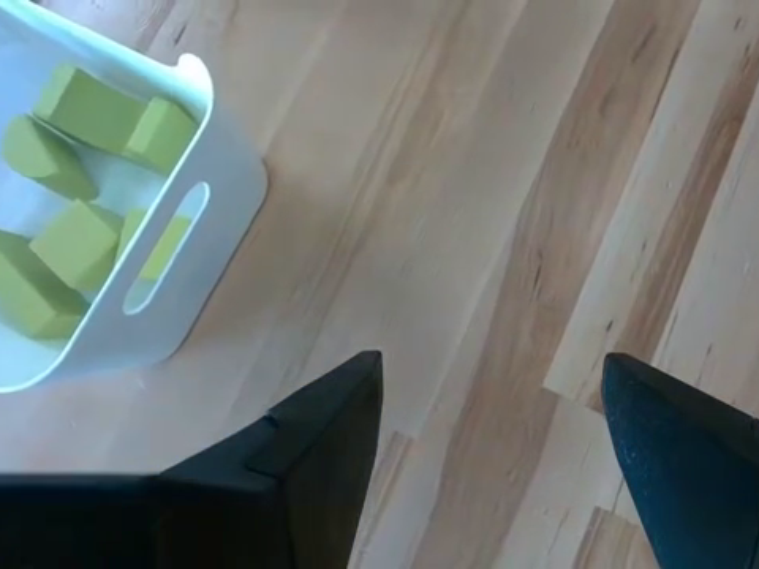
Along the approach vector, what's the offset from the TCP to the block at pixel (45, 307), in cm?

Approx. 10.8 centimeters.

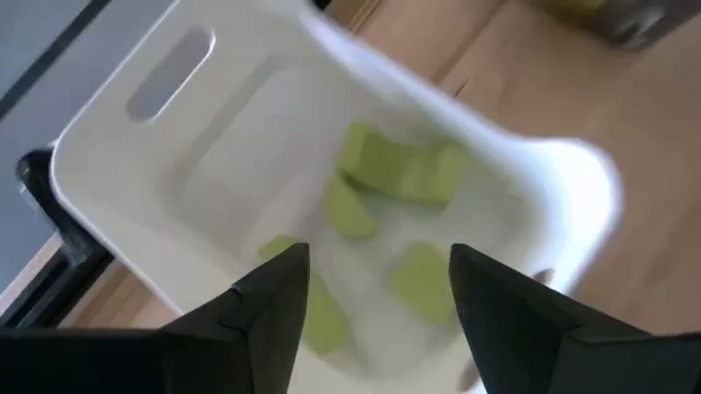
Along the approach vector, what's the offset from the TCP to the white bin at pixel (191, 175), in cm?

Approx. 11.6 centimeters.

